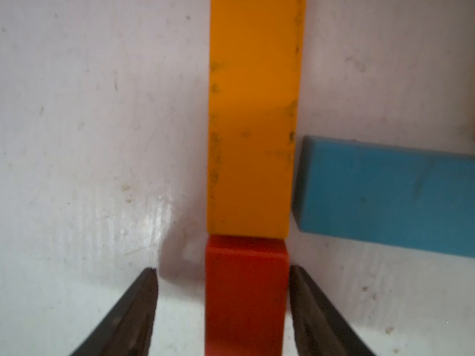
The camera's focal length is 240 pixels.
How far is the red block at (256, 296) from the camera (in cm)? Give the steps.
Real size: about 2.9 cm
Opposite edges: (205, 296), (287, 296)
Size in pixels = 287 - 205 = 82 px
Distance = focal length * real size / size in pixels = 240 * 2.9 / 82 = 8.5 cm
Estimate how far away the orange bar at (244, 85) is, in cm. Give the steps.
Real size: about 2.8 cm
Opposite edges: (209, 84), (298, 88)
Size in pixels = sqrt((298 - 209)^2 + (88 - 84)^2) = 89 px
Distance = focal length * real size / size in pixels = 240 * 2.8 / 89 = 7.6 cm
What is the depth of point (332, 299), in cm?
9.9
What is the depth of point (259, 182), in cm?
7.9
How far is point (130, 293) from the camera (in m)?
0.077
